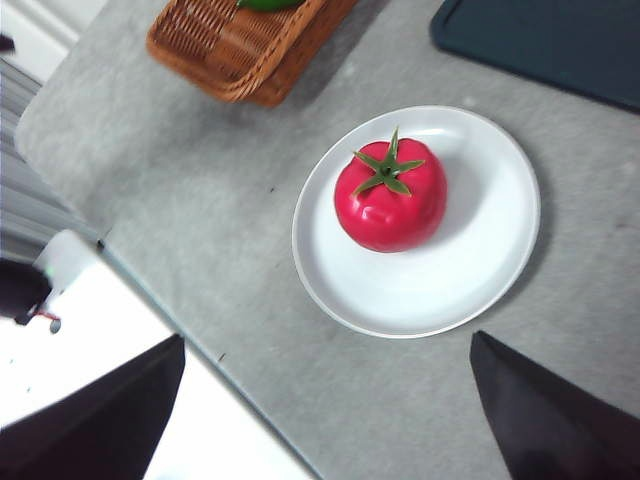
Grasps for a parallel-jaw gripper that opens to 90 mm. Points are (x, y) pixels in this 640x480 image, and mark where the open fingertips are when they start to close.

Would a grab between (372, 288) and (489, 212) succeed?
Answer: No

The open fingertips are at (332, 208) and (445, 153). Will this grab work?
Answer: Yes

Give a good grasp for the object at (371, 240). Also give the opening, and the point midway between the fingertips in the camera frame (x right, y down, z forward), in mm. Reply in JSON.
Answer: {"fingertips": [[339, 233], [444, 159]], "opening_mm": 90, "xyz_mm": [45, -29, 320]}

